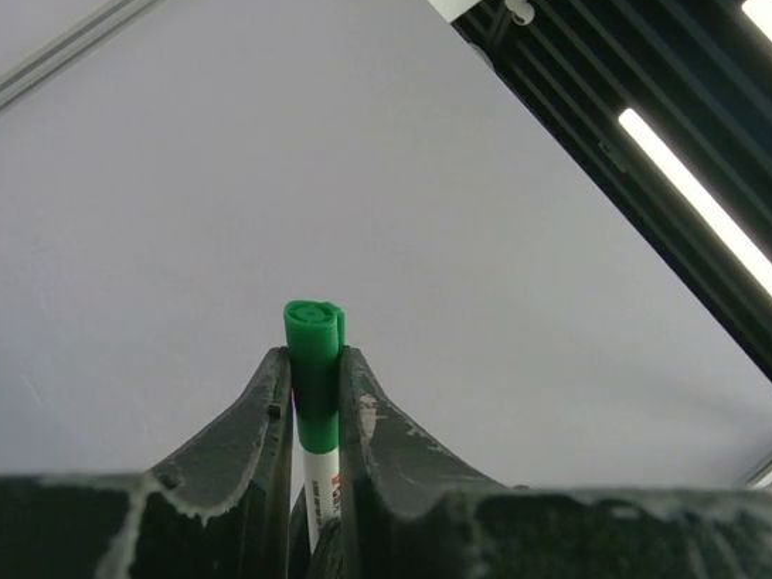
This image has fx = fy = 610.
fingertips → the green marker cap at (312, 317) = 2 cm
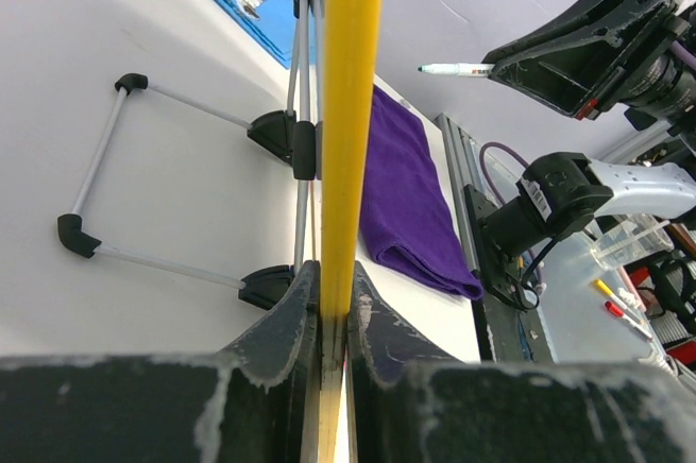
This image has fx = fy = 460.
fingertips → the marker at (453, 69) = 24 cm
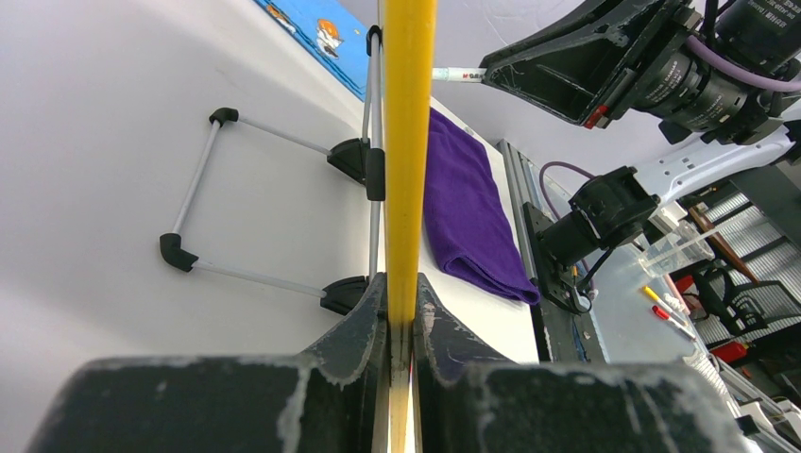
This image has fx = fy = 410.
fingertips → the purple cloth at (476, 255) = 28 cm
